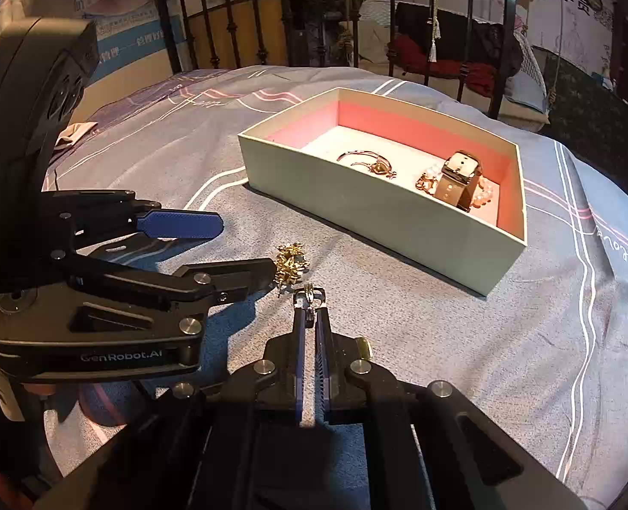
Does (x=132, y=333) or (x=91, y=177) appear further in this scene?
(x=91, y=177)

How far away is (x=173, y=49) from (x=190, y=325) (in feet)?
4.204

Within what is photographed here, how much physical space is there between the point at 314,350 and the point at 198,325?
6.8cm

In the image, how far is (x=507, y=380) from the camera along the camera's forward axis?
97mm

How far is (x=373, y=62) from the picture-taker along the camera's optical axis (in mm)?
1094

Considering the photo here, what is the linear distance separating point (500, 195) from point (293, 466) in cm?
25.7

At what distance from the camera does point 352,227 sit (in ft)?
0.552

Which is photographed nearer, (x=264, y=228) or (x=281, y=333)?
(x=281, y=333)

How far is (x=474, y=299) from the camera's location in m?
0.135

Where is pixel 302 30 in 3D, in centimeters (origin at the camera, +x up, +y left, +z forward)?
(119.5, 5.6, 102.2)

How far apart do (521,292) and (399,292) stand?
90 millimetres

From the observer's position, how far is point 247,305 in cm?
13.8

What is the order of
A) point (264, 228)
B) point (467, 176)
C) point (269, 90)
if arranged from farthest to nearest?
point (269, 90), point (264, 228), point (467, 176)

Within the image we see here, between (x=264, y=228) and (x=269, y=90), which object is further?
(x=269, y=90)

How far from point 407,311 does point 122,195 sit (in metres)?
0.186

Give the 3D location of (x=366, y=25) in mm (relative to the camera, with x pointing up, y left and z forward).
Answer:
(1272, -304, 1027)

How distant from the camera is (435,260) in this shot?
0.144 m

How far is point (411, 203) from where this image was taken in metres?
0.129

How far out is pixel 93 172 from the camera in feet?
0.845

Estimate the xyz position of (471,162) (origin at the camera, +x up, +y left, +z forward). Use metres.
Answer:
(0.055, -0.096, 0.131)

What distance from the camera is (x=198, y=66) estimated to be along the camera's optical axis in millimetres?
826

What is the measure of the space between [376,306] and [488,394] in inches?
3.12

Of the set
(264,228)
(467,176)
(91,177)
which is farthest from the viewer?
(91,177)
